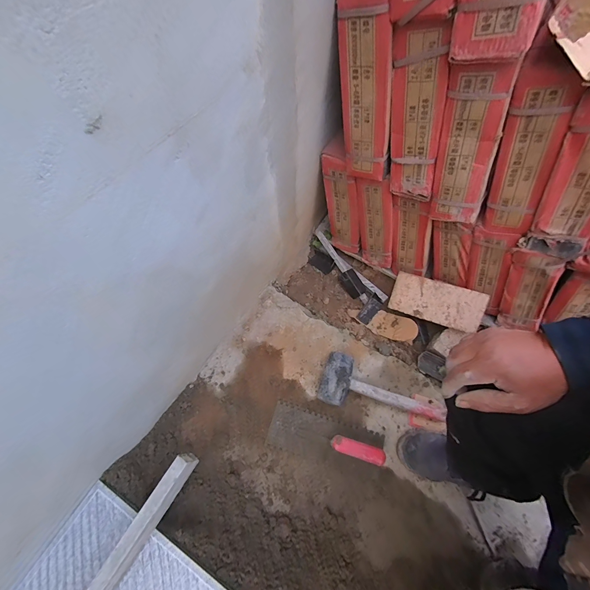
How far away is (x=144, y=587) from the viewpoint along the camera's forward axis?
51.7cm

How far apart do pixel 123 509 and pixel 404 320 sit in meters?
0.787

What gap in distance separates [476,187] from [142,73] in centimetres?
58.2

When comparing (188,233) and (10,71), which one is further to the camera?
(188,233)

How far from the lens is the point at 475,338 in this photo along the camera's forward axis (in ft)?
1.199

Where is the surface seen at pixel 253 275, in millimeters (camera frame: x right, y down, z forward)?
(-110, -51, 798)

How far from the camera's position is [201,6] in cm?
29.3

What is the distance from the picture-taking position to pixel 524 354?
0.320 metres

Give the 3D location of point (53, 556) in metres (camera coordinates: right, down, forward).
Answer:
(-0.434, 0.471, 0.532)

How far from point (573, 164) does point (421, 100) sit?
272 millimetres

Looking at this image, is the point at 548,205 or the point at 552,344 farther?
the point at 548,205

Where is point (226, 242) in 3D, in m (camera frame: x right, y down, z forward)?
(-0.131, -0.100, 0.572)

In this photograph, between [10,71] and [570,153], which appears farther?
[570,153]

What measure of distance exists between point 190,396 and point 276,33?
0.715m

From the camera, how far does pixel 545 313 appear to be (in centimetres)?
76.1

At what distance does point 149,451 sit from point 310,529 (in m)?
0.385

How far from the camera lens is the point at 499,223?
2.110 feet

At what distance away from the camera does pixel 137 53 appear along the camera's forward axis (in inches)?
10.39

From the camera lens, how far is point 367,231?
844 millimetres

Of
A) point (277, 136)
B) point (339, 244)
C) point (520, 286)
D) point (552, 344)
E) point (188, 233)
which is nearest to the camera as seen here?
point (552, 344)

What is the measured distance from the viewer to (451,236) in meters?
0.740

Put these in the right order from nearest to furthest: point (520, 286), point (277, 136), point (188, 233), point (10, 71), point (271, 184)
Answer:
point (10, 71), point (188, 233), point (277, 136), point (271, 184), point (520, 286)

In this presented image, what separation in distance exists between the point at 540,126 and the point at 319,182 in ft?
1.607
